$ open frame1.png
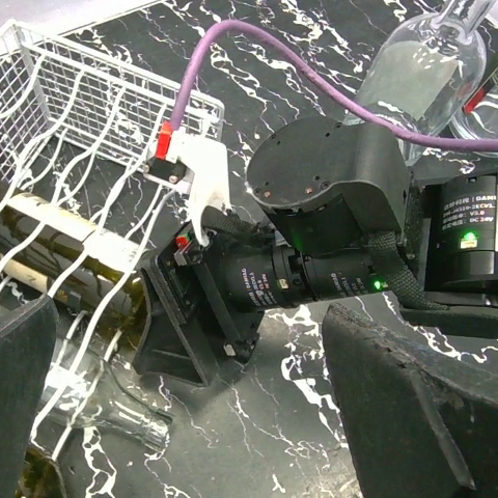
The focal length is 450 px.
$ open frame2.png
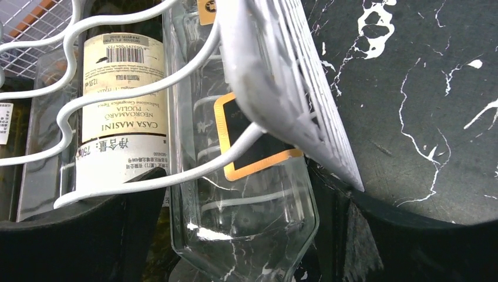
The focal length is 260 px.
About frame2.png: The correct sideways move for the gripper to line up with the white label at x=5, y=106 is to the left.
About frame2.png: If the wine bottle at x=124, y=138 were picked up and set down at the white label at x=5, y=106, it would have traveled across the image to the left.
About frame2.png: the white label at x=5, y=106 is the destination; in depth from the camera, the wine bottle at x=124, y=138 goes farther
